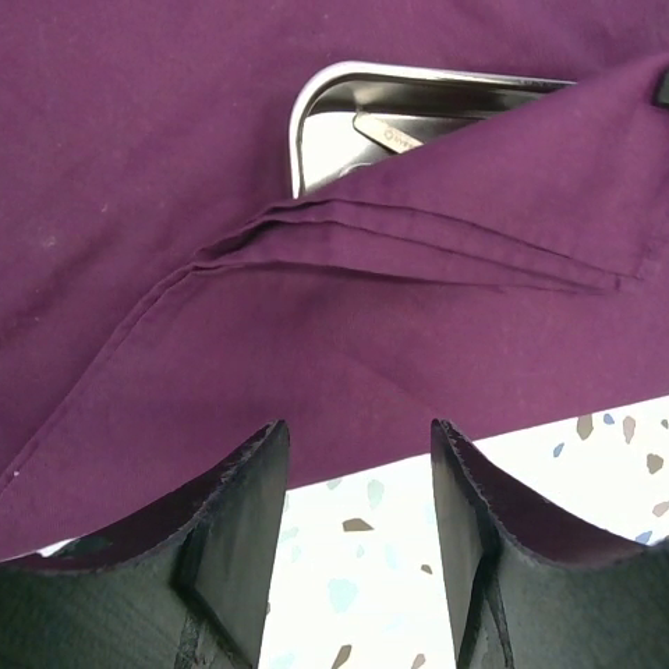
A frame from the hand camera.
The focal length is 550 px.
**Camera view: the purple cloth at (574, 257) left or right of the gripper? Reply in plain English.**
right

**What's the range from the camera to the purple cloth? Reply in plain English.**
The camera is 0.231 m from the purple cloth.

